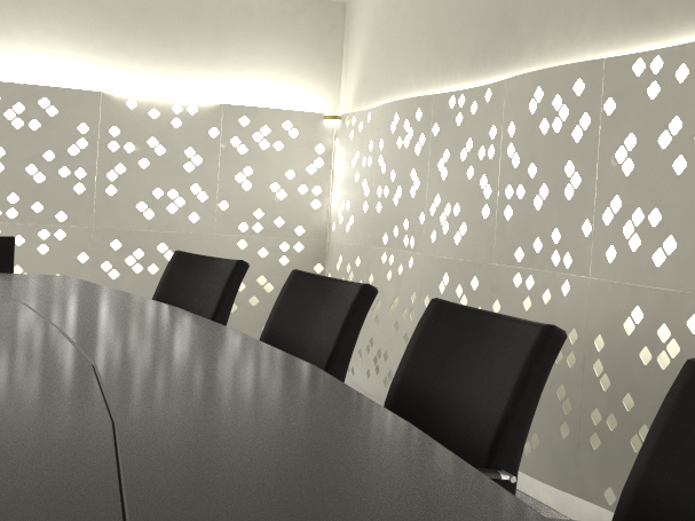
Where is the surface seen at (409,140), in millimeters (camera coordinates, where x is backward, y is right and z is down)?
(-4298, 262, -510)

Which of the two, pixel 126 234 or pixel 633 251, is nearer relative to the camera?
pixel 633 251

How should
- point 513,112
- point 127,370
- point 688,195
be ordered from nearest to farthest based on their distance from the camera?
1. point 127,370
2. point 688,195
3. point 513,112

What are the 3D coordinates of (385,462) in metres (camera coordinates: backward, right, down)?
(-1.01, 0.04, 0.20)

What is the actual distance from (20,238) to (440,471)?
166 inches

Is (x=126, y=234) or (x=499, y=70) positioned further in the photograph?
(x=126, y=234)

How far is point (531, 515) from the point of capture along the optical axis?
0.86 meters

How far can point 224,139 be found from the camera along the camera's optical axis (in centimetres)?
503

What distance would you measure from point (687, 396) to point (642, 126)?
1.79 m

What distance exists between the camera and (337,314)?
2.20m

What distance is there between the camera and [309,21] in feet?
17.4

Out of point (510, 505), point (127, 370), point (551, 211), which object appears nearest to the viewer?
point (510, 505)

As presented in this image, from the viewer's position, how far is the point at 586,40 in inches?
127

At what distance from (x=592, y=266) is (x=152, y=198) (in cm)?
256

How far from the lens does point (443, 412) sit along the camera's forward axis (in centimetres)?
170

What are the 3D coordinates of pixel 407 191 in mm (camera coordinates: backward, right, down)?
(-4331, 254, -294)

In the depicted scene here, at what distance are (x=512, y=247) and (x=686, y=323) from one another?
0.96 meters

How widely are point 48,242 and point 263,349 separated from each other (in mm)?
3300

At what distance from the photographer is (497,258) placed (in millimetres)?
3562

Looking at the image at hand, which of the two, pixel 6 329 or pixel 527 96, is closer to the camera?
pixel 6 329

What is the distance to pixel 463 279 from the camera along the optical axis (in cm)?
376

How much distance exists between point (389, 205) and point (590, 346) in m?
1.67

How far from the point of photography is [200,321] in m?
2.12
